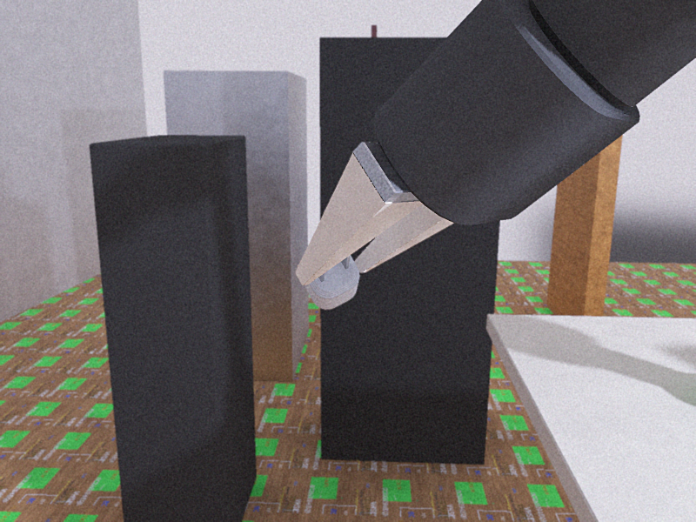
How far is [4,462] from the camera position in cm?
208.5

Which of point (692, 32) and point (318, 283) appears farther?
point (318, 283)

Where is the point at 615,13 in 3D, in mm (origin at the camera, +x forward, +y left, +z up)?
(179, -77, 71)

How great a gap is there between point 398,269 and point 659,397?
1195mm

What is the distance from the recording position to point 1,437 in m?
2.244

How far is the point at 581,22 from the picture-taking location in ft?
0.603

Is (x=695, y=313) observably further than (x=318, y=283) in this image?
Yes

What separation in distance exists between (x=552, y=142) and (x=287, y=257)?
2406 millimetres

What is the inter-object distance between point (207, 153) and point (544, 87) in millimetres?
1250

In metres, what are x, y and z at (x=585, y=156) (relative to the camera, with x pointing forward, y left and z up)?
(0.222, -0.085, 0.037)

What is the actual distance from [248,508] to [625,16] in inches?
74.76

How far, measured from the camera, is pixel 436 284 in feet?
6.376

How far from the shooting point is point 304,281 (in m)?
0.267

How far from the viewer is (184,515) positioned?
1.541 meters

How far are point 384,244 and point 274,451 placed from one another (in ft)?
6.571

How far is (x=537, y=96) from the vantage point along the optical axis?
0.594 ft

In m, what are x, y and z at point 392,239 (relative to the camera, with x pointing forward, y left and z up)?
(0.289, -0.021, 0.010)

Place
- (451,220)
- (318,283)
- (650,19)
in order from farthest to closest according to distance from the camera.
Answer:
1. (318,283)
2. (451,220)
3. (650,19)

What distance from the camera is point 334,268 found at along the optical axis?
11.18 inches

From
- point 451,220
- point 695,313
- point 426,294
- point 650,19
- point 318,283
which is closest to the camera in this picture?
point 650,19

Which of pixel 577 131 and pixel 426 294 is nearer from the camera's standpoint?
pixel 577 131

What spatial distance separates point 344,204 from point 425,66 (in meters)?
0.055

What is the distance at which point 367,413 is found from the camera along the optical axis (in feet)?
6.759
